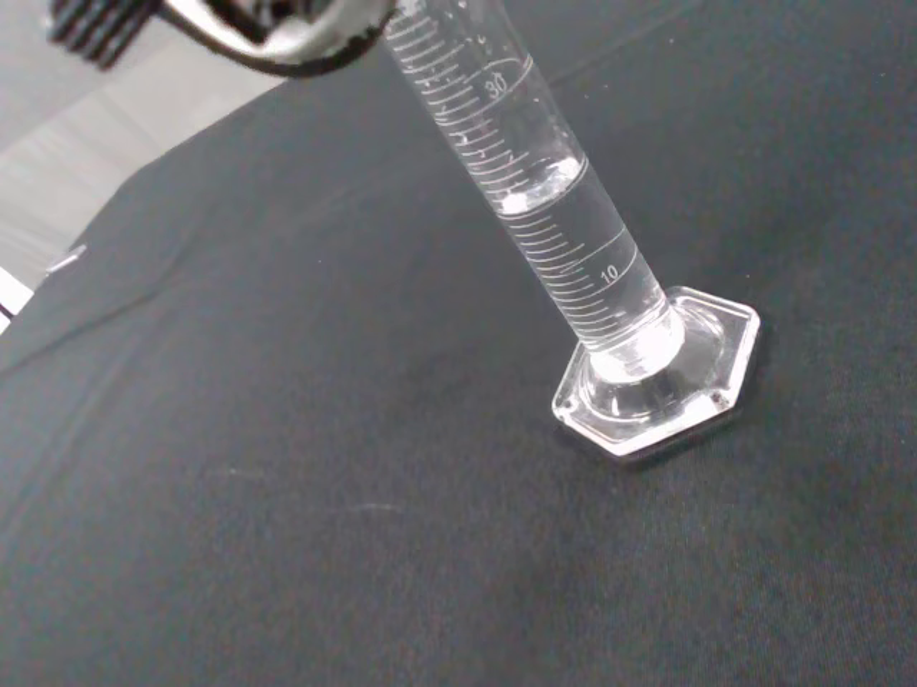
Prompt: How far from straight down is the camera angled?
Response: 60 deg.

